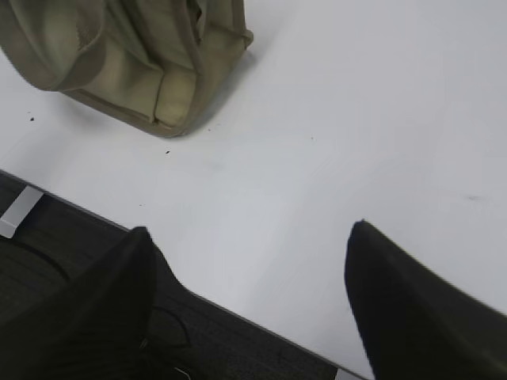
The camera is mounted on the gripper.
**Question:** Distance the end effector must still advance to come level with the bag at (146, 62)? In millimetres, please. A rough figure will do. Answer in JSON.
**Answer:** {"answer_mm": 248}

**Question:** which way to nudge the arm for the bag at (146, 62), left or right
Answer in JSON.
**Answer:** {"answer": "left"}

**Question:** wrist view, how much up or down to line the jaws with the bag at (146, 62)? In millimetres, please. A rough figure will do. Answer in JSON. Positive means down.
**Answer:** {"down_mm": -23}

